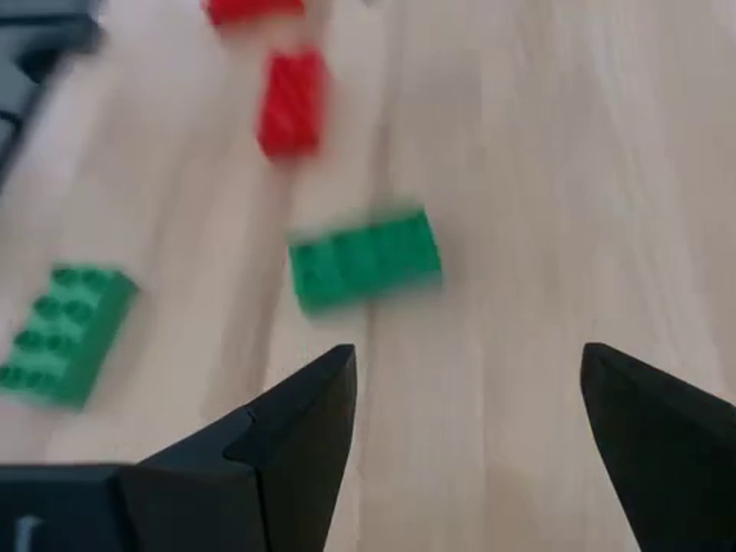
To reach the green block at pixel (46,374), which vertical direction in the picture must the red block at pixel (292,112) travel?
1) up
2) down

2

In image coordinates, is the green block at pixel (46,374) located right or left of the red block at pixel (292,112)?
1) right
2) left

2

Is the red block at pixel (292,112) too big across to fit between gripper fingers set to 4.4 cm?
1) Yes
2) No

2

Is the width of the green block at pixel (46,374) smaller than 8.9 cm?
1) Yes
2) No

1

